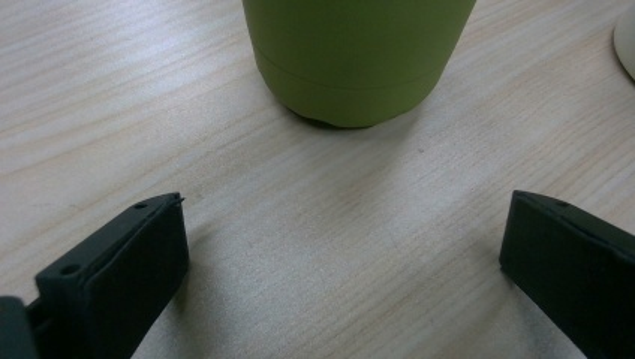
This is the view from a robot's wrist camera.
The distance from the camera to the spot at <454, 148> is 5 in.
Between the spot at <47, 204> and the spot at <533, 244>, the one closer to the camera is the spot at <533, 244>.
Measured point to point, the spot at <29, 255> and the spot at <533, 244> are 5 in apart.
